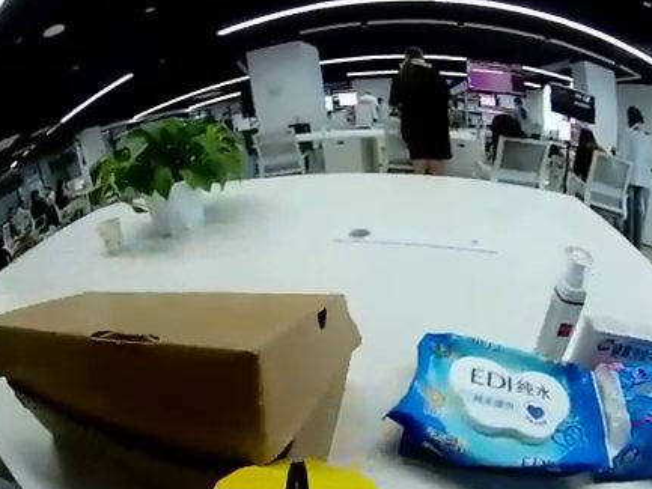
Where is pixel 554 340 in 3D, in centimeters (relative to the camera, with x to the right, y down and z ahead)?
(21.7, 7.5, 23.3)

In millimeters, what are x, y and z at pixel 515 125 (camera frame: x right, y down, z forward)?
(1431, -973, 2005)

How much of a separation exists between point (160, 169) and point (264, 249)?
29.3 centimetres

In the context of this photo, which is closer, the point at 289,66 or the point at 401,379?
the point at 401,379

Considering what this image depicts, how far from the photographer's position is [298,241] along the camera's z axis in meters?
0.59

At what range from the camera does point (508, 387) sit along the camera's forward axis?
0.658 ft

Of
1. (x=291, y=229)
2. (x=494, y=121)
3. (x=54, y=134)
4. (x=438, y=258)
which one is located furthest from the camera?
(x=54, y=134)

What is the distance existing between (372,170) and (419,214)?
2.85m

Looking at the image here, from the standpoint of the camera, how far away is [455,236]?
22.03 inches

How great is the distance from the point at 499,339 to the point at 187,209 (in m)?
0.71

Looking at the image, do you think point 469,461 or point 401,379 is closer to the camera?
point 469,461

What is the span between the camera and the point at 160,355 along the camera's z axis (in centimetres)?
9.1

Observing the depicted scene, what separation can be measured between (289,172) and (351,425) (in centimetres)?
335.0

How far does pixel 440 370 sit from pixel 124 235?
94.8cm

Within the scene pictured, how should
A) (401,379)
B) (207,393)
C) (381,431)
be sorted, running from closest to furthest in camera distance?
(207,393), (381,431), (401,379)

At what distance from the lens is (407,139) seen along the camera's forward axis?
2751 millimetres

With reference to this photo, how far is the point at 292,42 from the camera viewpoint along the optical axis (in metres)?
4.90

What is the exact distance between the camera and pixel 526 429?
16.3 centimetres

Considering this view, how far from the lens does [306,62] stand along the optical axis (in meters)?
5.14

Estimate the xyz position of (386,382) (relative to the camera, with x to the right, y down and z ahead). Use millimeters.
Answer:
(56, 122, 263)

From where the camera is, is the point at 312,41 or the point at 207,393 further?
the point at 312,41

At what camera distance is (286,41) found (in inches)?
194.61

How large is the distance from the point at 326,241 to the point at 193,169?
1.151 feet
